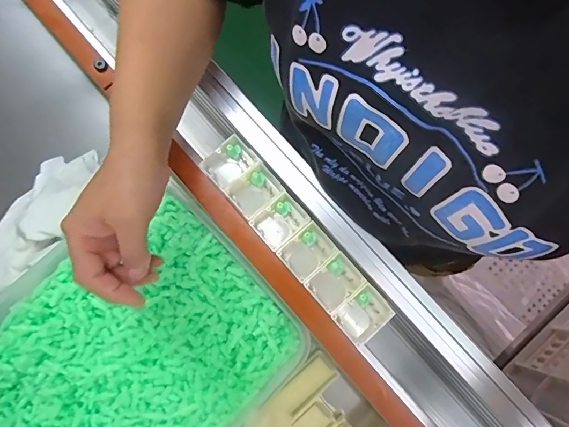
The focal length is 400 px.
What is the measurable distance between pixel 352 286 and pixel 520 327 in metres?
0.57

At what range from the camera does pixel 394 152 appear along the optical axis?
0.827ft

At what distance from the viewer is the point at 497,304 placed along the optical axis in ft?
2.55

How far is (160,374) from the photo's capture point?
1.372ft

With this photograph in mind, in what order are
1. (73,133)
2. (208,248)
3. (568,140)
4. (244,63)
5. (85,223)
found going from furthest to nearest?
(73,133) > (244,63) > (208,248) > (85,223) > (568,140)

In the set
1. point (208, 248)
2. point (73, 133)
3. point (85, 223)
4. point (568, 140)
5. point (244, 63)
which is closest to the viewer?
point (568, 140)

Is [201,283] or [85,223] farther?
[201,283]

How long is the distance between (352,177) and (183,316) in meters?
0.23

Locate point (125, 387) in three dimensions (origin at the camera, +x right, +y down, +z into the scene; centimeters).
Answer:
(-15.5, 17.0, 41.1)

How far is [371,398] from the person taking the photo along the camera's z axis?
343 mm

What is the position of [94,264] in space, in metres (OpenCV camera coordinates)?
(-0.135, 0.037, 0.301)

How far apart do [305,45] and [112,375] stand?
1.181 feet

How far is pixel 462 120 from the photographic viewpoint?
21.6 centimetres

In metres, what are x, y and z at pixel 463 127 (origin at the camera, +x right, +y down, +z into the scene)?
(0.100, -0.048, 0.218)

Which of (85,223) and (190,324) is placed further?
(190,324)

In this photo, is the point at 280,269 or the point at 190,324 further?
the point at 190,324

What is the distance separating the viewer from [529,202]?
210mm

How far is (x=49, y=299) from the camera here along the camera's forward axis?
422 mm

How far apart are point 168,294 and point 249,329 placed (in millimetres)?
91

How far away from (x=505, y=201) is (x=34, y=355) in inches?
17.41

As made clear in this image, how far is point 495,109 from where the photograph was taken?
19.9 cm

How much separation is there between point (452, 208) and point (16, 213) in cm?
50.5

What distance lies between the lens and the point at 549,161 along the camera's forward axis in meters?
0.19
